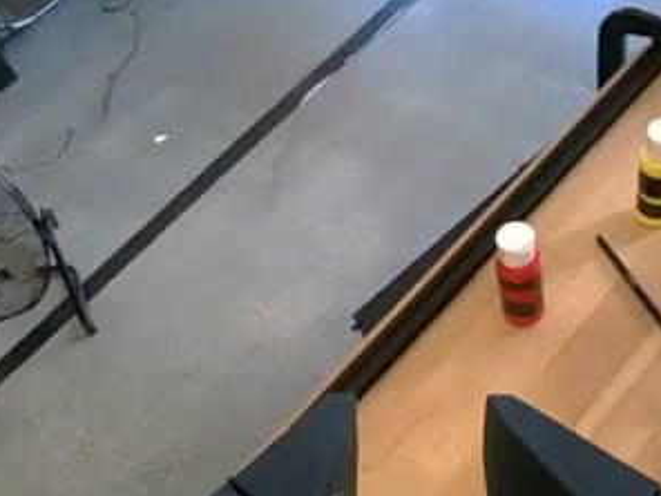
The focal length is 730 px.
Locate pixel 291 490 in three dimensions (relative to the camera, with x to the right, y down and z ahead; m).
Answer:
(-0.004, 0.024, 0.072)

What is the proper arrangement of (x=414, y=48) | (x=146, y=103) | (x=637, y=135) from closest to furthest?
(x=637, y=135), (x=414, y=48), (x=146, y=103)

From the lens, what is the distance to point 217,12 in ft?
8.44

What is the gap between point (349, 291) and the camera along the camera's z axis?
1.70m

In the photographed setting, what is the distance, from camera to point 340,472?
0.264 feet

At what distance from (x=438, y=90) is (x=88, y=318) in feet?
3.67

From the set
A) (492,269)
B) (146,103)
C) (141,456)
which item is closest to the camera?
(492,269)

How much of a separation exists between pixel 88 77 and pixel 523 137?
1.52 m

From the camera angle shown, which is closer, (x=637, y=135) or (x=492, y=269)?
(x=492, y=269)

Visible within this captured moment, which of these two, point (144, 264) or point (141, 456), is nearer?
point (141, 456)

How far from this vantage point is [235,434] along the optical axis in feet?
5.09

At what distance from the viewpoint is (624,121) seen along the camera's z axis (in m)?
0.68

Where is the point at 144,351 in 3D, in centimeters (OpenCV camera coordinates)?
(-45.2, 25.5, 175.6)

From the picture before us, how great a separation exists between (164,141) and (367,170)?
0.68 m

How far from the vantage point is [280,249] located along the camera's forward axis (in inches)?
72.40

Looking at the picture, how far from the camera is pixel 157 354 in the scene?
1.74 m

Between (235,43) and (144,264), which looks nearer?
(144,264)

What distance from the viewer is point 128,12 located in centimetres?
273.4

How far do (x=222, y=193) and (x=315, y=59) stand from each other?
1.817ft

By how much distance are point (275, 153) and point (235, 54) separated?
512mm

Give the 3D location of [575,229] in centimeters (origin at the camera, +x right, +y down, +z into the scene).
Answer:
(21.3, -1.6, 62.6)

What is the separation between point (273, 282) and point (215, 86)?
83.3cm

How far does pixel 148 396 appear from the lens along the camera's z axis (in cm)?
166.9
